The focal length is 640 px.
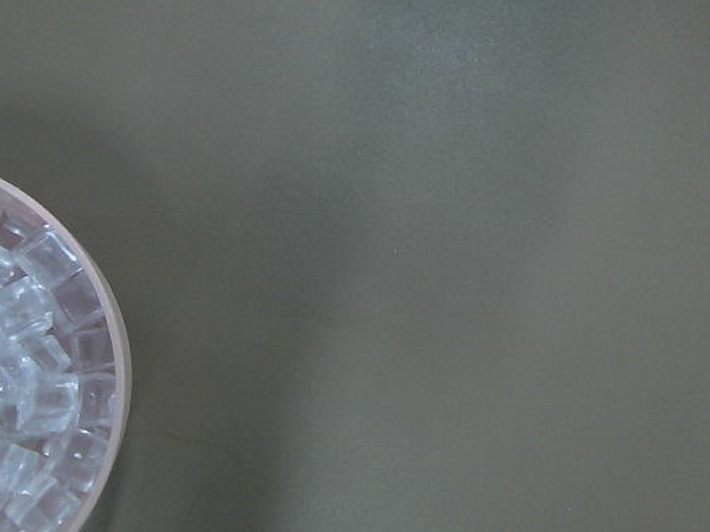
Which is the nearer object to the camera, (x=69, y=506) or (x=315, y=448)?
(x=69, y=506)

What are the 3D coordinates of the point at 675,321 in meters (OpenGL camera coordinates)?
(0.182, -0.032, -0.374)

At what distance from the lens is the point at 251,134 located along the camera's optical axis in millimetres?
369

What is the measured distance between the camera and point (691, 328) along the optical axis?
1.226ft

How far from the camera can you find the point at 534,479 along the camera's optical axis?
363mm

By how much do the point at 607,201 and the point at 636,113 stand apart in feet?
0.178

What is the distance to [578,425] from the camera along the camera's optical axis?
36.7 cm

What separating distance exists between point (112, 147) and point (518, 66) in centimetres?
23.8

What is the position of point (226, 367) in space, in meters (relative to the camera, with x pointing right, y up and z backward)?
(-0.072, -0.057, -0.360)

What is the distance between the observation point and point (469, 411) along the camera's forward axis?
36.4 cm

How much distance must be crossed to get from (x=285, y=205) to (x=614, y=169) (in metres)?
0.190

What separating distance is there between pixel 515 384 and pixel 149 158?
244 mm

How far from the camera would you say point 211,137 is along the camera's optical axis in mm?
368

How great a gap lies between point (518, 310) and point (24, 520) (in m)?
0.275

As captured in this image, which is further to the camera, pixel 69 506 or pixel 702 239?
pixel 702 239

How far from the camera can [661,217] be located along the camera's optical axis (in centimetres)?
37.7

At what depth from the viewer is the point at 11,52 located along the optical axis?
1.202 feet

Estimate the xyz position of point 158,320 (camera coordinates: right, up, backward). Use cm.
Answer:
(-11.1, -3.1, -36.0)

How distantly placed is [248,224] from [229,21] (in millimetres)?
119

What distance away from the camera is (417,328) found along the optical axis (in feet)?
1.202

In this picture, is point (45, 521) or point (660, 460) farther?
point (660, 460)
